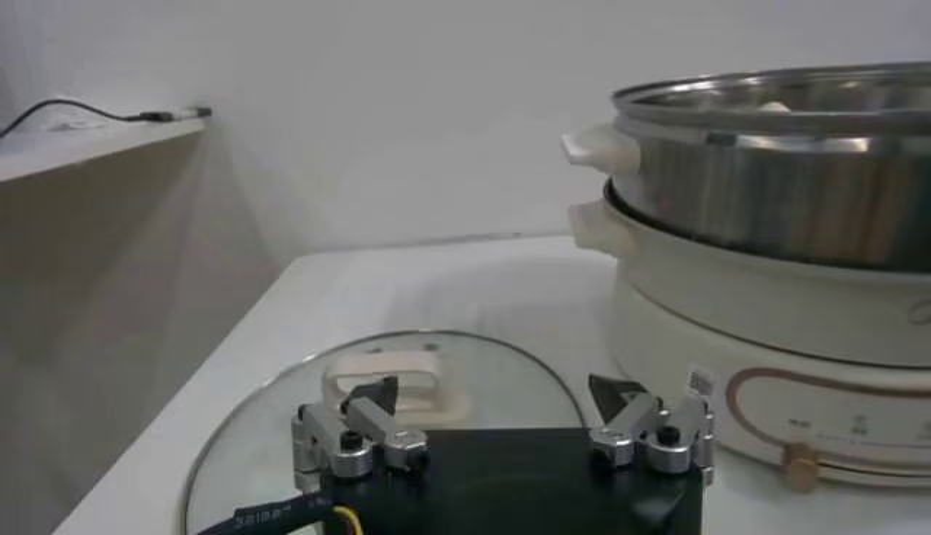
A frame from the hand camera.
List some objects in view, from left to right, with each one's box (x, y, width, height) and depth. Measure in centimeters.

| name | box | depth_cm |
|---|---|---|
| glass pot lid | [180, 330, 405, 204] | 32.1 |
| stainless steel steamer pot | [563, 63, 368, 209] | 21.7 |
| white electric cooker | [570, 190, 361, 301] | 26.1 |

